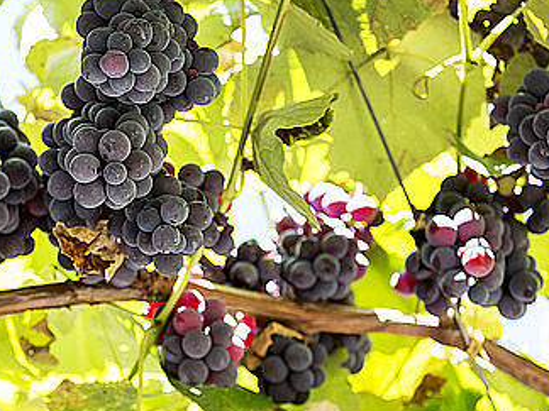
How far from the camera would you say the green grape leaf at <285, 136> is? About 36.8 in
